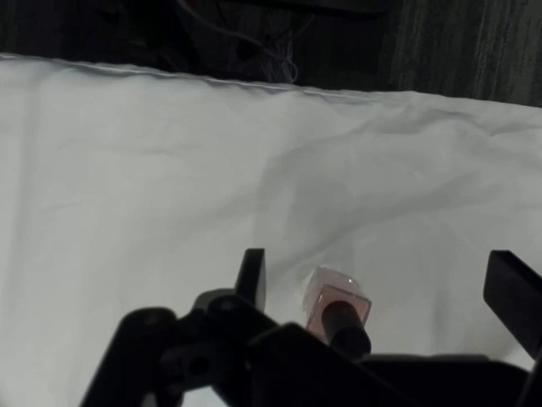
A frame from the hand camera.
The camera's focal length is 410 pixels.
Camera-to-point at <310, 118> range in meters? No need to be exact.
It's roughly 0.24 meters from the lens.
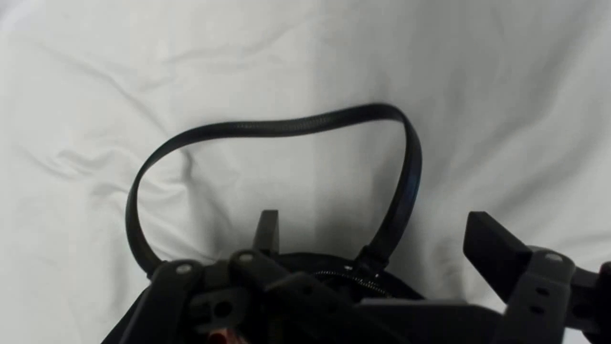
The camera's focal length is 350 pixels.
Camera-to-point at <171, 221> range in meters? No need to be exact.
It's roughly 0.35 meters from the lens.
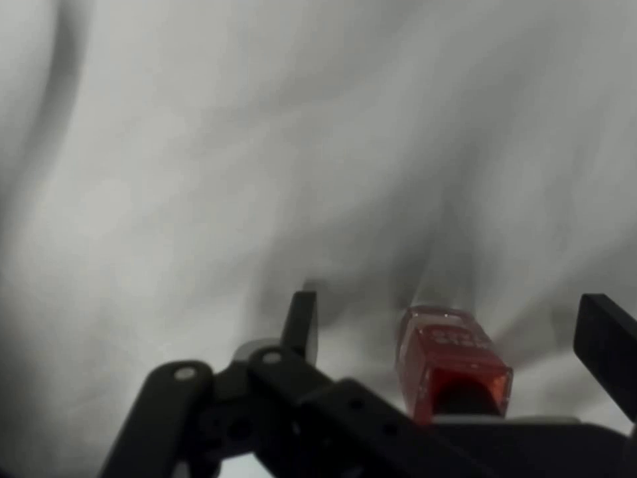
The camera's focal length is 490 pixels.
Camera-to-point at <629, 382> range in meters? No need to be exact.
It's roughly 0.12 meters from the lens.
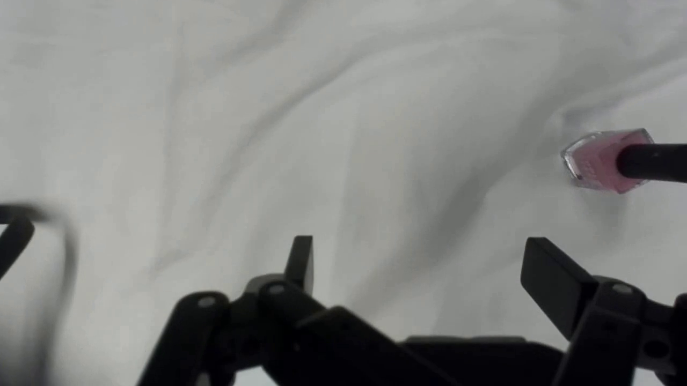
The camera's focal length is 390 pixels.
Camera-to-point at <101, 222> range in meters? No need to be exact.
It's roughly 0.28 meters from the lens.
